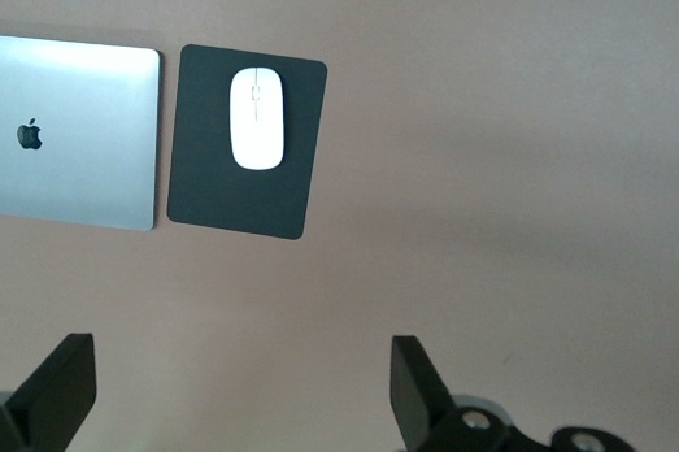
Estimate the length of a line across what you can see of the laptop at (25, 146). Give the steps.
Actual size ≈ 21.0 cm
Endpoints: (19, 215), (35, 39)
Size in the image = √((35 - 19)² + (215 - 39)²) = 177 px
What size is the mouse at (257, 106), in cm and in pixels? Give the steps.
Actual size ≈ 11.2 cm
Endpoints: (257, 68), (257, 169)
Size in the image = 169 - 68 = 101 px
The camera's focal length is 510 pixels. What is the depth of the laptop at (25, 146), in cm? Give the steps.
Depth = focal length · actual size / size in the image = 510 · 21.0 / 177 = 60.5 cm
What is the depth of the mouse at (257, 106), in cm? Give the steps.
Depth = focal length · actual size / size in the image = 510 · 11.2 / 101 = 56.6 cm
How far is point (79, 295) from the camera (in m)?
0.633
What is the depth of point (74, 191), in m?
0.595
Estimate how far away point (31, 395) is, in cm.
11.5
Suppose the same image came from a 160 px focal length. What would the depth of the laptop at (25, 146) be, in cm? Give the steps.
Depth = focal length · actual size / size in the image = 160 · 21.0 / 177 = 19.0 cm
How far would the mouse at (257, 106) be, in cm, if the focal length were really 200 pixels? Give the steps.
Depth = focal length · actual size / size in the image = 200 · 11.2 / 101 = 22.2 cm
